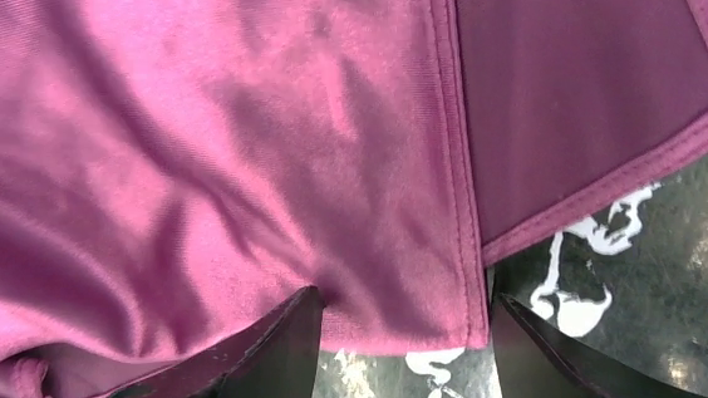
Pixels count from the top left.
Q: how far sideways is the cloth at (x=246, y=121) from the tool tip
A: left 4.3 centimetres
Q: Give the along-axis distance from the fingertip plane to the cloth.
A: approx. 3.2 centimetres
